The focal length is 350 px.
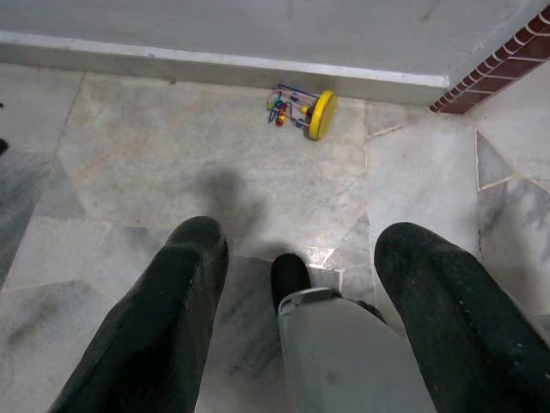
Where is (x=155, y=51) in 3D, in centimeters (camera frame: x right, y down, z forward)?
(-21.2, -26.6, 60.4)

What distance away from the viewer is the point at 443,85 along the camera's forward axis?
1.935ft

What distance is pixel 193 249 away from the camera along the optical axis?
0.077 m

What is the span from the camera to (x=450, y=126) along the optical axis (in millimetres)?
672

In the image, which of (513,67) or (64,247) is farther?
(64,247)

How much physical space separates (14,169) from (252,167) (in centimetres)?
46.4

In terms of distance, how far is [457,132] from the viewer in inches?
26.42

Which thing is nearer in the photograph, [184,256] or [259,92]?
[184,256]

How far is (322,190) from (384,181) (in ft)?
0.387

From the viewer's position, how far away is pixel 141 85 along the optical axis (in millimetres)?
690

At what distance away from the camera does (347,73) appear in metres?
0.591

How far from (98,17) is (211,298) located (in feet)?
1.950

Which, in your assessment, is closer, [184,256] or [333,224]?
[184,256]

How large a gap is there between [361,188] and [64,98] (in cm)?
60.7

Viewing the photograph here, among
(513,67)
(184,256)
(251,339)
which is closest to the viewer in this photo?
(184,256)

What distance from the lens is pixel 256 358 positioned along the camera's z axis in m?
0.638

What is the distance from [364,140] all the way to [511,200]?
296mm

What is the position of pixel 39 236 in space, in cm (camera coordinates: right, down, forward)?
(-45.5, 5.7, 66.5)

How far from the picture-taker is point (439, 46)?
0.493 m

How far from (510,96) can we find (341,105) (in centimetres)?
32.1

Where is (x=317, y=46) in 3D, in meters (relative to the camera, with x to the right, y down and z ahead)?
(0.058, -0.242, 0.532)

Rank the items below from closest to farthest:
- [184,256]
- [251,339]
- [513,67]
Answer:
[184,256]
[513,67]
[251,339]

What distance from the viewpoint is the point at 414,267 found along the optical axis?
3.29 inches
